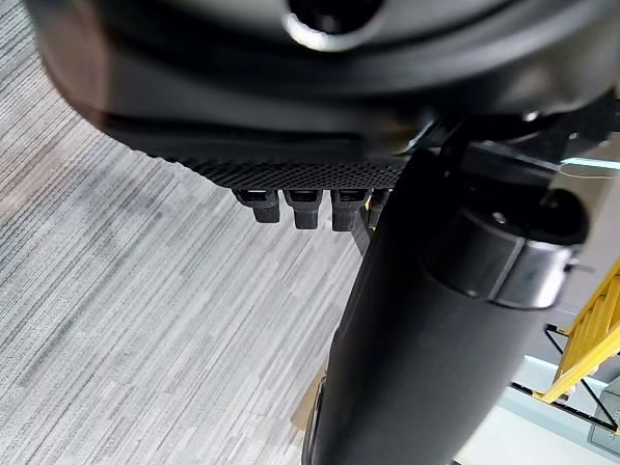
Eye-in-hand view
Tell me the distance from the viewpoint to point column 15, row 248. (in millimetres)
551
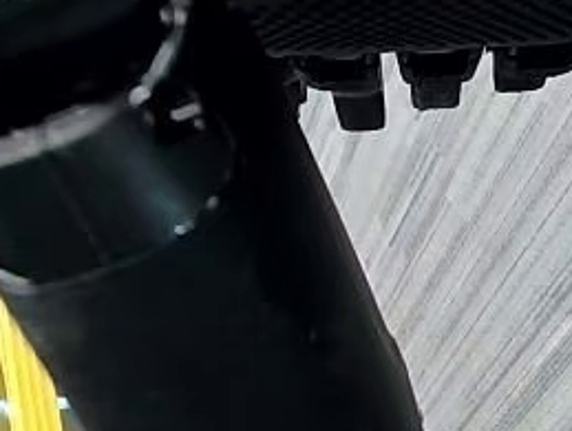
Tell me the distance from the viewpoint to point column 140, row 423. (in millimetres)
71
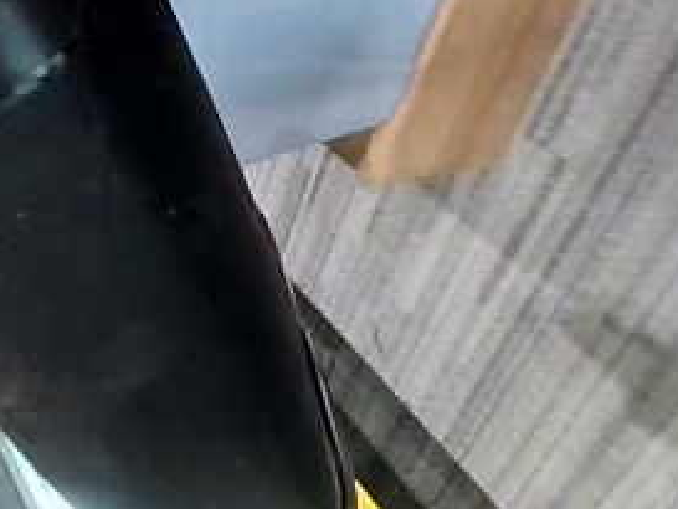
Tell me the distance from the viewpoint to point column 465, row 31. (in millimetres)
587
